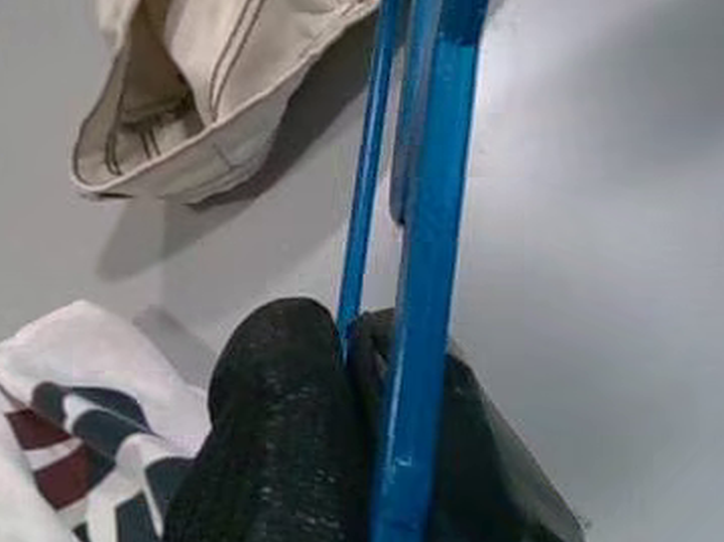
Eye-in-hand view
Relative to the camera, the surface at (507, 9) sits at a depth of 38.2 cm.
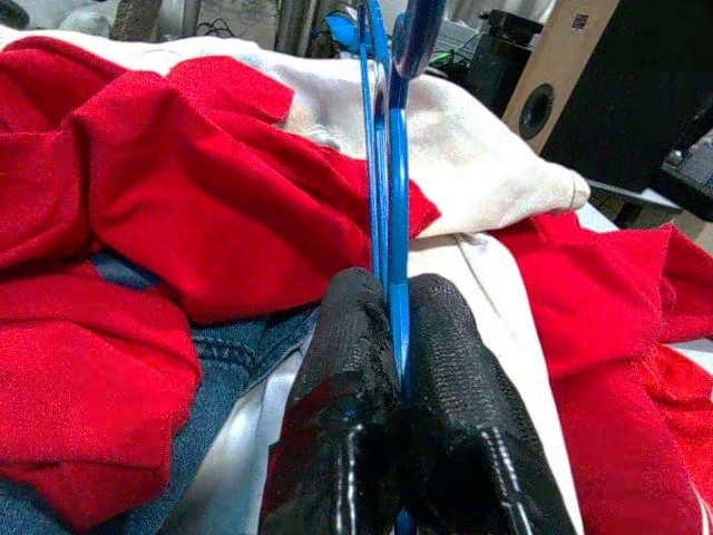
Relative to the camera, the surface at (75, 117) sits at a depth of 13.2 cm.
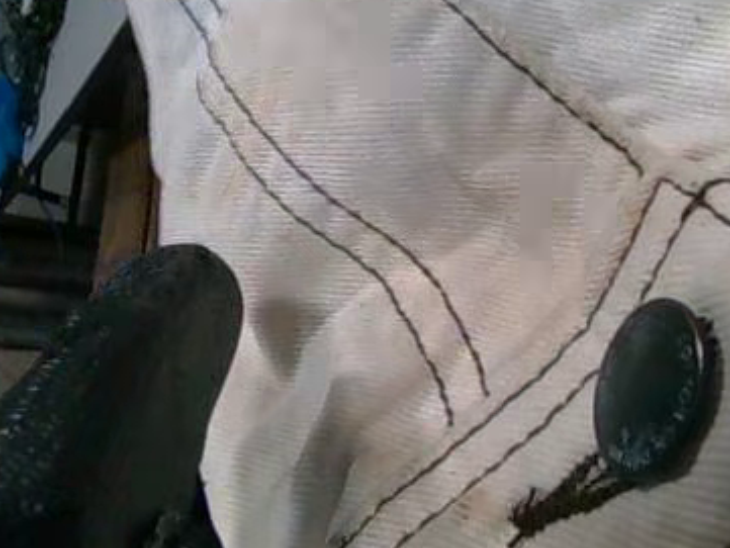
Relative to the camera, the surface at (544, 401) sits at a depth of 7.7 cm.
